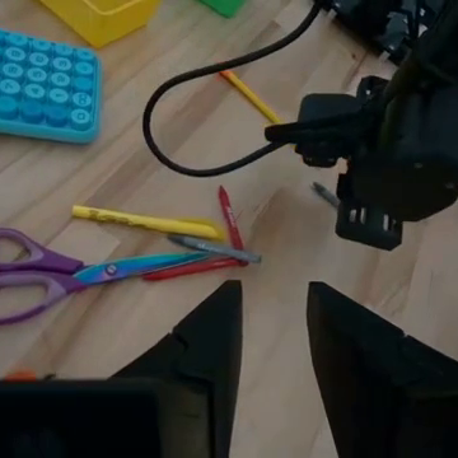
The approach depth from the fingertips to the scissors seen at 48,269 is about 7.5 in.
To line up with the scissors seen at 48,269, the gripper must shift left.
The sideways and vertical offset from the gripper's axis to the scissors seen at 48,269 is 6.3 in to the left and 3.1 in down.
